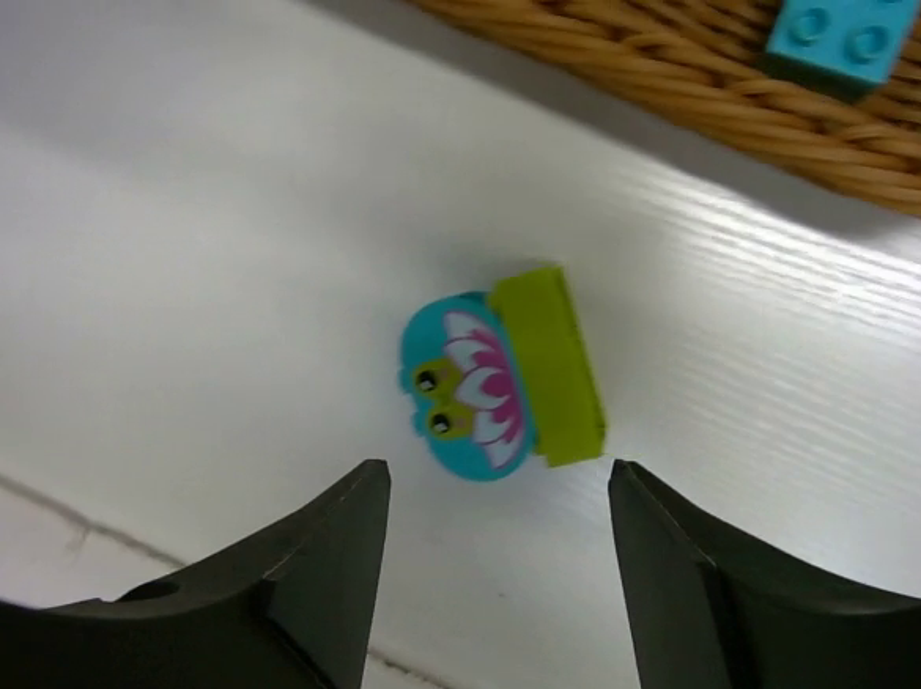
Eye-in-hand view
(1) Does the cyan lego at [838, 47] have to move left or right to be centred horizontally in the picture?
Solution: left
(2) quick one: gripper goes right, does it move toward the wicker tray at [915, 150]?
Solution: yes
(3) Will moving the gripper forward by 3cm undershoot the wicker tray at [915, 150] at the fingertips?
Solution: yes
